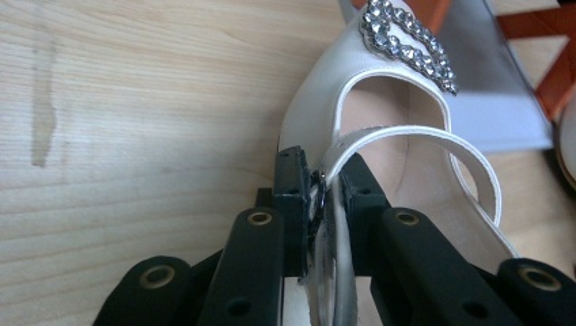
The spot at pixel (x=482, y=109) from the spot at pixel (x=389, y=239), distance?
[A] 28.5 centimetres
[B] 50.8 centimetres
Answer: A
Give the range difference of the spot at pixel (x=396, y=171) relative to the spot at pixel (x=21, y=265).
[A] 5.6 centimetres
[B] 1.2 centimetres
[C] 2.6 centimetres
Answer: A
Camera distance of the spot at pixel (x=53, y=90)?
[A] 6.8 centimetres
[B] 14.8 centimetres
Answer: B
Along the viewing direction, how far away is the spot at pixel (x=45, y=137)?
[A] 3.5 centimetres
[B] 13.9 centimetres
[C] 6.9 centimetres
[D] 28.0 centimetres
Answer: B
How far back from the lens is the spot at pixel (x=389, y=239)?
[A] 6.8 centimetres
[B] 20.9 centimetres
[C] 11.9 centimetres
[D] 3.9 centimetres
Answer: A
